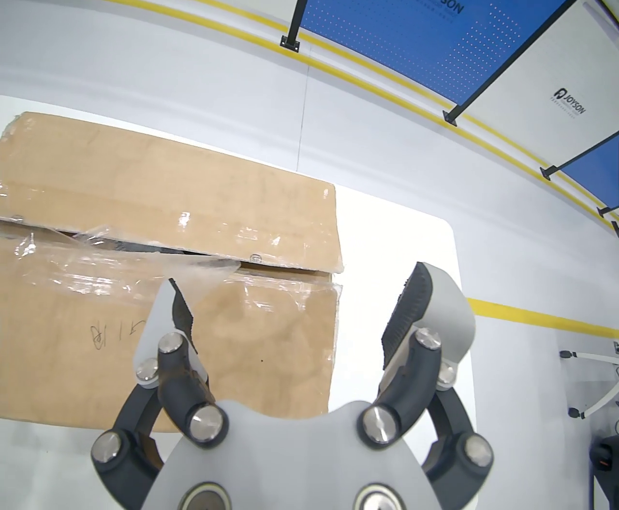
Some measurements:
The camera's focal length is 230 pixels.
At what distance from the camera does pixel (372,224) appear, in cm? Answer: 48.6 cm
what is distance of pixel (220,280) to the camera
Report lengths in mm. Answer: 193 mm
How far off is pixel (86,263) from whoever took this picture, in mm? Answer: 167 mm
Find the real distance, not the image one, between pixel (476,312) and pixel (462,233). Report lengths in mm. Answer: 491 mm
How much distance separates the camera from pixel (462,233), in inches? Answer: 57.0 in
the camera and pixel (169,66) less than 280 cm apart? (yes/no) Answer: Yes
